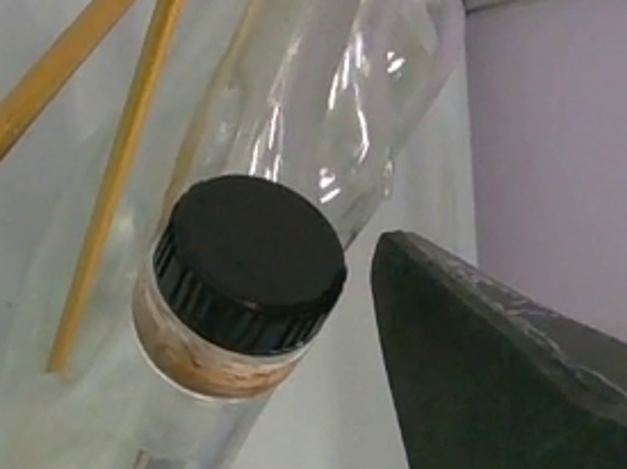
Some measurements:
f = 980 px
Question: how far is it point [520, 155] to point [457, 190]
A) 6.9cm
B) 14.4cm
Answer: B) 14.4cm

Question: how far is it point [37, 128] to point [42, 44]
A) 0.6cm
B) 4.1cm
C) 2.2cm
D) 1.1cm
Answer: B) 4.1cm

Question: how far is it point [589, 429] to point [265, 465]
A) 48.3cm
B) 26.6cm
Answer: A) 48.3cm

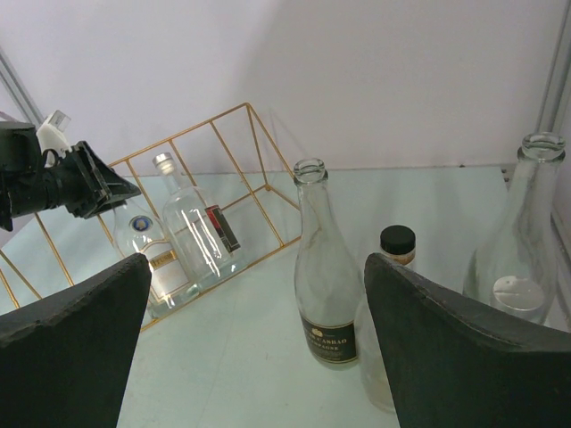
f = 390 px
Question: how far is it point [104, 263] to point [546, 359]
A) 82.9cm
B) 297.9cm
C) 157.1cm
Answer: A) 82.9cm

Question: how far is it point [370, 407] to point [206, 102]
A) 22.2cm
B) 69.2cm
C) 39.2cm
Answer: B) 69.2cm

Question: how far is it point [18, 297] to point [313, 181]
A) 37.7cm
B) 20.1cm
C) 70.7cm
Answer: C) 70.7cm

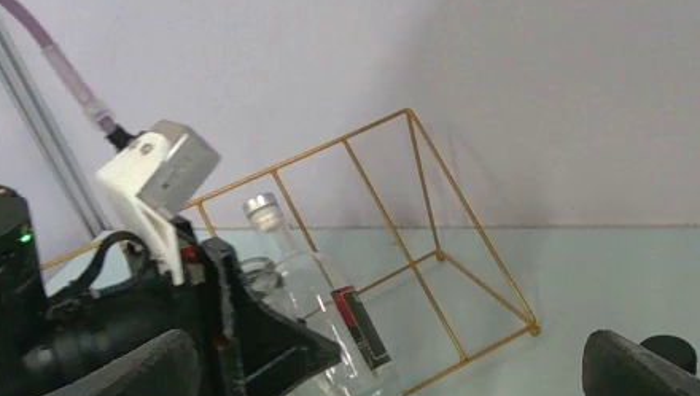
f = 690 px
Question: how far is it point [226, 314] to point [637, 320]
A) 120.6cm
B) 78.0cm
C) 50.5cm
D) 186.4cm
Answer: C) 50.5cm

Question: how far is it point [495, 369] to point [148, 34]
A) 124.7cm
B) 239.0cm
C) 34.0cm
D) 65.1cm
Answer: D) 65.1cm

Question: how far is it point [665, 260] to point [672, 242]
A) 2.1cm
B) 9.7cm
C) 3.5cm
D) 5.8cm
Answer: C) 3.5cm

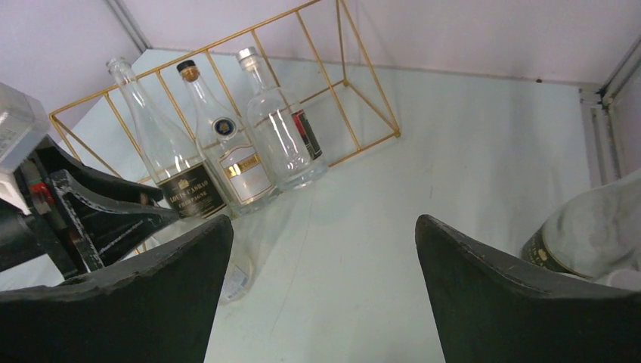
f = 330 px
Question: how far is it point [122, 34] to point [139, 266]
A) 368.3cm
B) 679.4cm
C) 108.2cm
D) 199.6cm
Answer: C) 108.2cm

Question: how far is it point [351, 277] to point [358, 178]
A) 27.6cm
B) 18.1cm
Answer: B) 18.1cm

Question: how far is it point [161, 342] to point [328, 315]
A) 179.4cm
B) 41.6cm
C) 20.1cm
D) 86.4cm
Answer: B) 41.6cm

